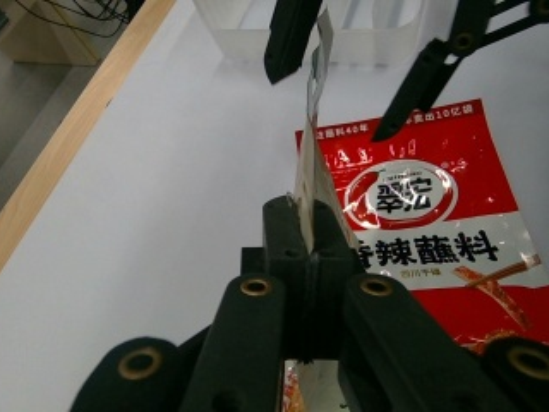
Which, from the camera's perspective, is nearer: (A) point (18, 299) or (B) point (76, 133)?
(A) point (18, 299)

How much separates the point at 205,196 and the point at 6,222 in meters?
0.27

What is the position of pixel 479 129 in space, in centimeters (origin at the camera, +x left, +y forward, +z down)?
(-16.7, 31.1, -6.2)

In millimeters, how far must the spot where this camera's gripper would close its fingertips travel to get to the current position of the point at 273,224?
16

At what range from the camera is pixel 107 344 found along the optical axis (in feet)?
1.01

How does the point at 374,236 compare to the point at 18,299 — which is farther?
the point at 18,299

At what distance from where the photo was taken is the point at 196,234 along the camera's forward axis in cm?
33.7

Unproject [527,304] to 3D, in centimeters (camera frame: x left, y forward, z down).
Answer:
(-15.9, 24.1, 6.2)

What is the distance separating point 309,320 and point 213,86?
1.264ft

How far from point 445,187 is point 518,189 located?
0.05 meters

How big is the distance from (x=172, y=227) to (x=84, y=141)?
0.19 m

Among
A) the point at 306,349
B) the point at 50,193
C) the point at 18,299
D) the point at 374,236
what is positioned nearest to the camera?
the point at 306,349

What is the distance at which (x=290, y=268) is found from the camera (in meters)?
0.08

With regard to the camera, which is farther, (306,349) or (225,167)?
(225,167)

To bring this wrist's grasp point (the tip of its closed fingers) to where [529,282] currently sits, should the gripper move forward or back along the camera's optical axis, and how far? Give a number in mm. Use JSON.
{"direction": "forward", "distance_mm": 138}

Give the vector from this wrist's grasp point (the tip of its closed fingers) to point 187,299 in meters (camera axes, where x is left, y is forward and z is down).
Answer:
(0.077, 0.196, 0.071)

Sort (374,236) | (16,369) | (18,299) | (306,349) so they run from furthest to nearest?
(18,299) > (16,369) > (374,236) > (306,349)

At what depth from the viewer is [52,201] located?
402mm

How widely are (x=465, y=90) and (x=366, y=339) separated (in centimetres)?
33.9

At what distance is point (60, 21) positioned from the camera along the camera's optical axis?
54.05 inches

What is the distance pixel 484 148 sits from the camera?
11.98 inches

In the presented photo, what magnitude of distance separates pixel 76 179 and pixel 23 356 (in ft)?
0.61

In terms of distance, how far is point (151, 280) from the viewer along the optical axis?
32.6cm

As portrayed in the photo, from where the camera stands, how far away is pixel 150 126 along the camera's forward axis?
419mm

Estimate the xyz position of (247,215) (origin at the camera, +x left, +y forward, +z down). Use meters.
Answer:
(0.024, 0.333, 0.008)

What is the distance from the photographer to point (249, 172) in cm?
35.5

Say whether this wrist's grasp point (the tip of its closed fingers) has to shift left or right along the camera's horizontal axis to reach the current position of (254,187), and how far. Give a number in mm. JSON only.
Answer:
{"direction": "left", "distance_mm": 23}
